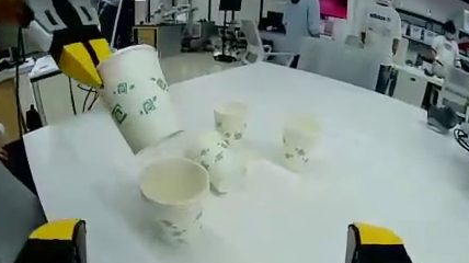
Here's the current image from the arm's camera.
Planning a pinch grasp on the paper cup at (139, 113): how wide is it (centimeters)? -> 5.9
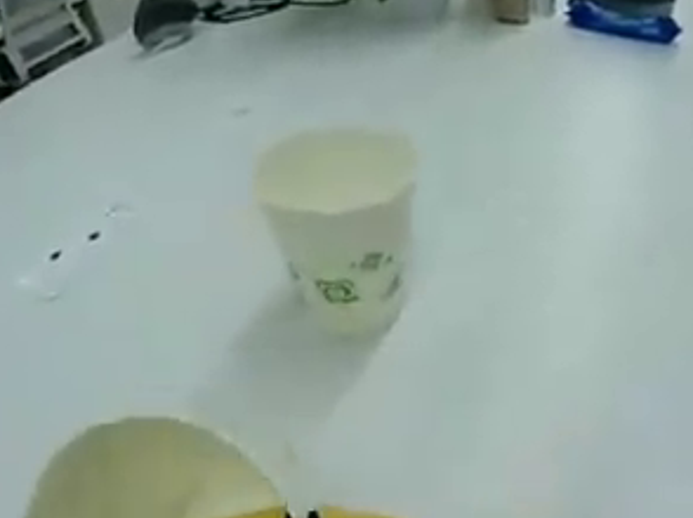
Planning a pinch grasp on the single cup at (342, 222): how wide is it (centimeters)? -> 6.0
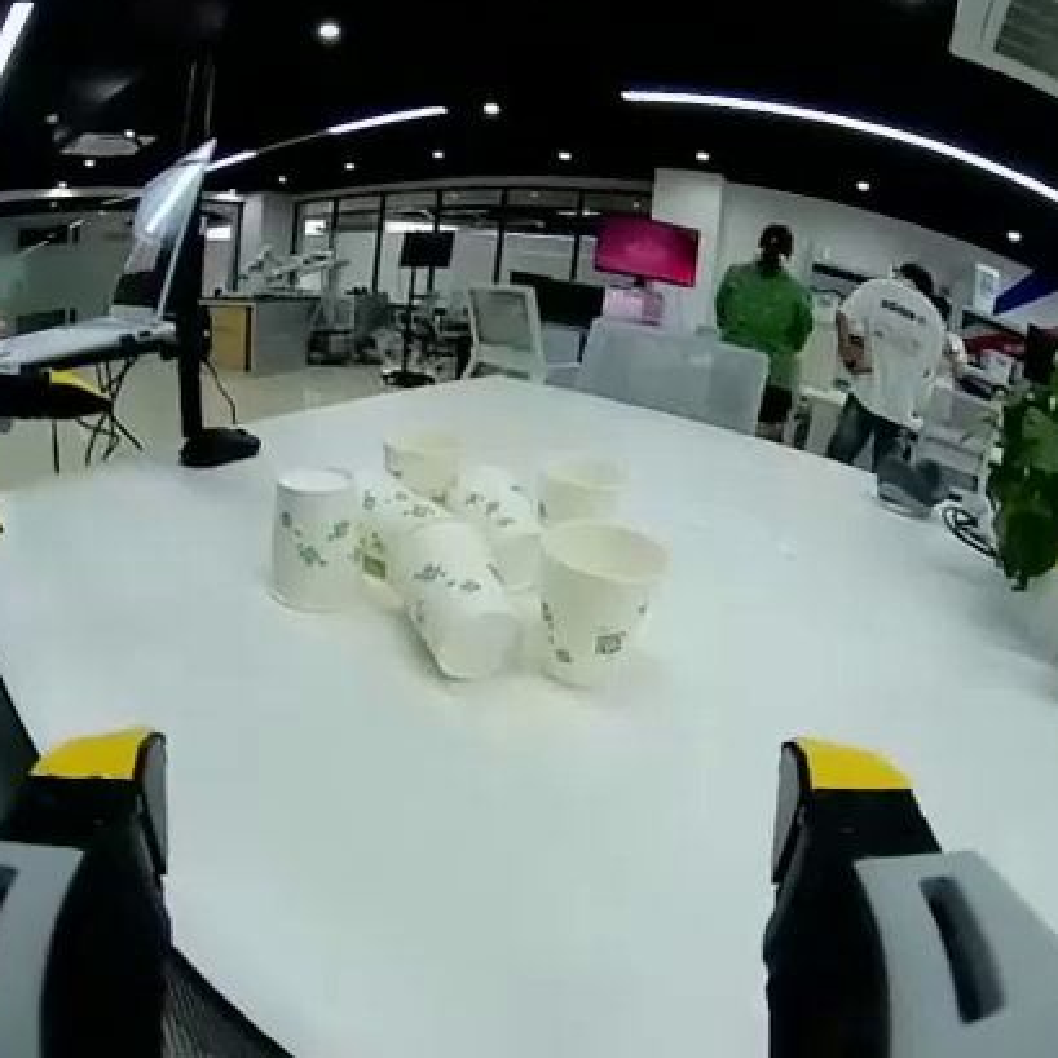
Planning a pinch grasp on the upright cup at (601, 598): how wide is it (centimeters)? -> 6.3
